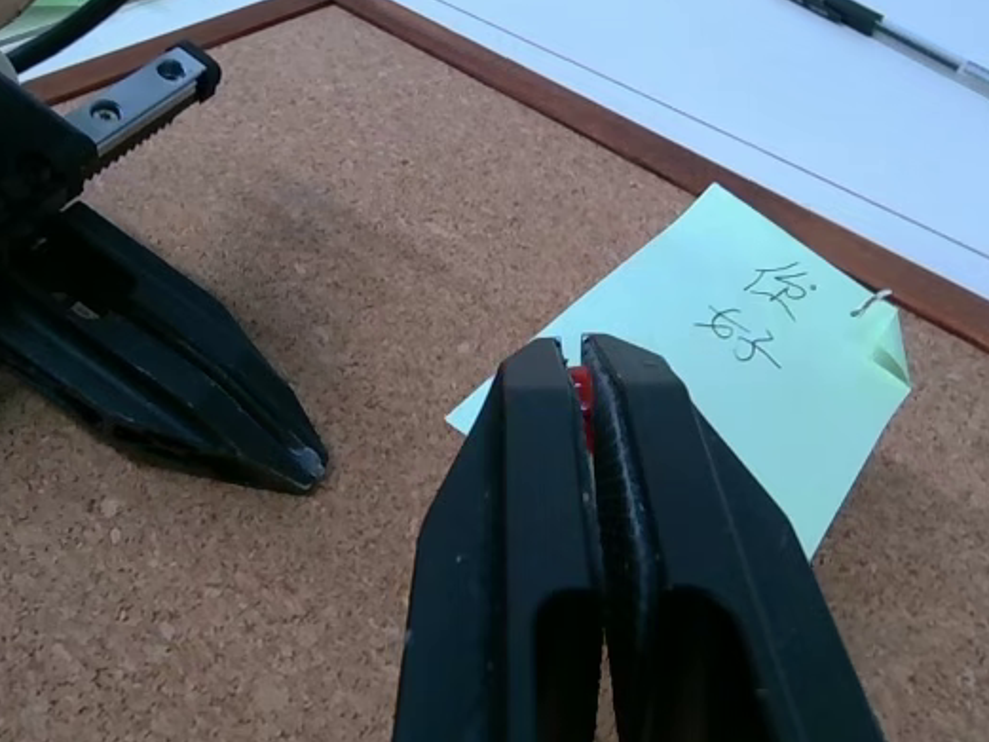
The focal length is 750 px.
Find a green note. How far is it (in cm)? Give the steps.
Location: (796, 374)
Opposite edges: (634, 255), (871, 447)
Apparent size = √((871 - 634)² + (447 - 255)²) = 305 px
Physical size ≈ 5.4 cm
Depth = focal length × physical size / apparent size = 750 × 5.4 / 305 = 13.3 cm
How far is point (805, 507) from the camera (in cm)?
12.1
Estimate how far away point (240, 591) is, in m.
0.141
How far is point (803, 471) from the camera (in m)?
0.123
